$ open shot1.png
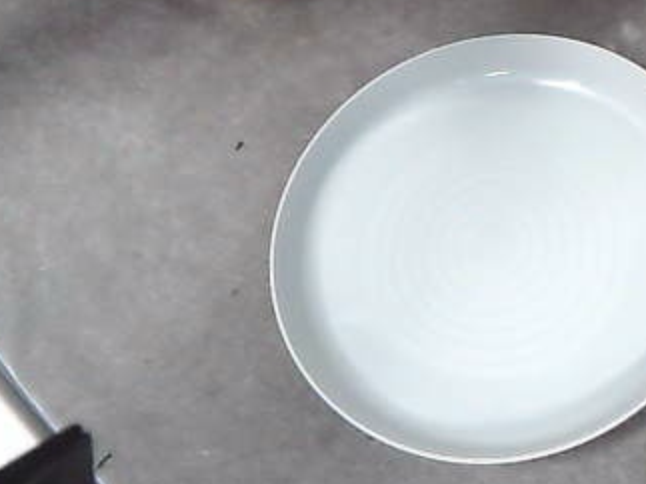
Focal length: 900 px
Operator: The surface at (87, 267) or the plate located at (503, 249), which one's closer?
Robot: Pretty sure it's the plate located at (503, 249).
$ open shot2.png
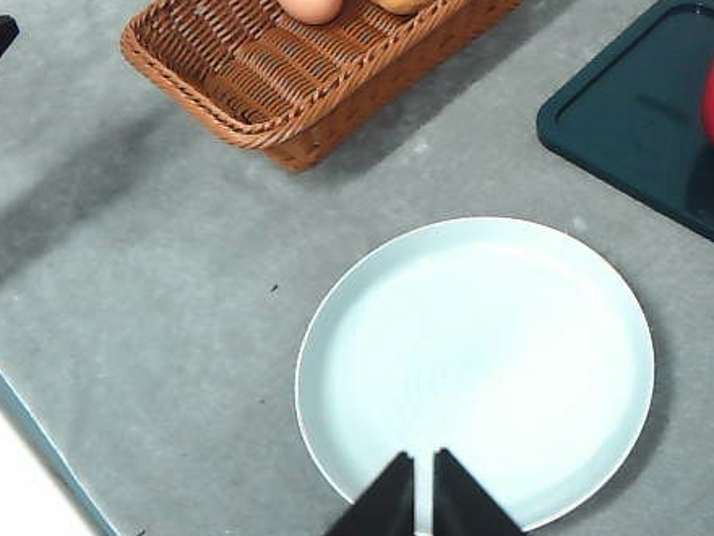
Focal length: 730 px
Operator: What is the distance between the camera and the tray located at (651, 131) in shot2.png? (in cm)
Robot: That's 44.5 cm.
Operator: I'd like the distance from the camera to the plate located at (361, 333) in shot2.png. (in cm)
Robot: Somewhere near 41.7 cm.
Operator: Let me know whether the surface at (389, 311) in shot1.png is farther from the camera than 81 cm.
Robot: No.
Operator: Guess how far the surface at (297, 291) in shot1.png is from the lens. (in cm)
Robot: Estimated at 38.8 cm.
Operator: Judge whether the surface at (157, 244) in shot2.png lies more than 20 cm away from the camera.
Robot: Yes.
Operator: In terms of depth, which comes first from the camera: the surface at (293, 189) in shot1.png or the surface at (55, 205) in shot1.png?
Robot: The surface at (293, 189) in shot1.png is closer to the camera.
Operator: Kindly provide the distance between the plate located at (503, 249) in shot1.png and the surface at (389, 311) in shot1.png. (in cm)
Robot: The distance is about 5.4 cm.
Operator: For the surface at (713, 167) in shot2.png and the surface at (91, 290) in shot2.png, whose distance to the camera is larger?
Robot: The surface at (91, 290) in shot2.png, by depth.
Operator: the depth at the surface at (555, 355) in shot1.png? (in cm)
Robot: Maybe 34.4 cm.
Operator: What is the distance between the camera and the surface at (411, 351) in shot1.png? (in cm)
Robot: It's about 36.7 cm away.
